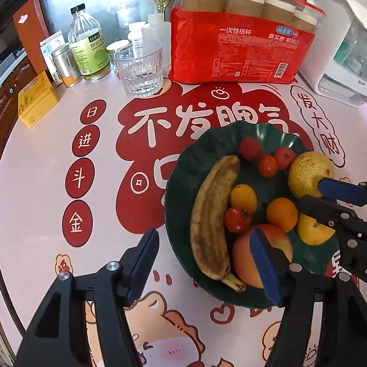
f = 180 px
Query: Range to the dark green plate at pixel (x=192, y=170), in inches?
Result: 8.2 in
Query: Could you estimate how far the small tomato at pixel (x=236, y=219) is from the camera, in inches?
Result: 6.4 in
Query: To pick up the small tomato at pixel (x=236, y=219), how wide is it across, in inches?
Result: 1.0 in
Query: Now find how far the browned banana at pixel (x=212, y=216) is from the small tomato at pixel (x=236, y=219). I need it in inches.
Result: 1.0 in
